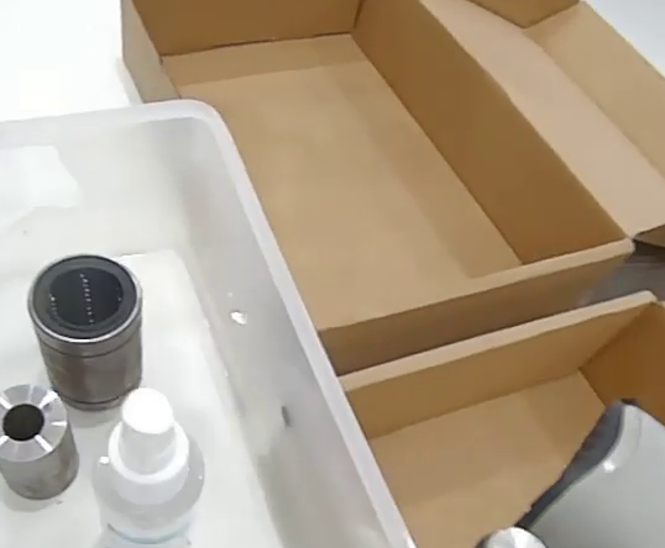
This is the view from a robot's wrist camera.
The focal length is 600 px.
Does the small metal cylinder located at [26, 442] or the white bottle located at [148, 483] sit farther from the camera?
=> the small metal cylinder
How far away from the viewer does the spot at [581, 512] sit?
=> 0.092 meters
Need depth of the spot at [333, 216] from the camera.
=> 0.418 meters
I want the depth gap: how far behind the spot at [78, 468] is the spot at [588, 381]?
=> 0.115 meters
